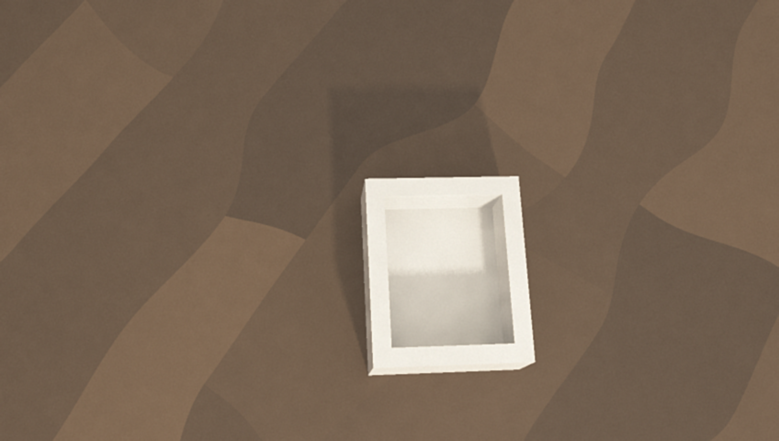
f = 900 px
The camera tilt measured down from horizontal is 74 deg.
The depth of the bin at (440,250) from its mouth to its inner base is 2 centimeters.
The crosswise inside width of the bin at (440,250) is 5 centimeters.
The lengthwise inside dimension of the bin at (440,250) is 6 centimeters.
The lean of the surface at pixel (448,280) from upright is 90 deg.
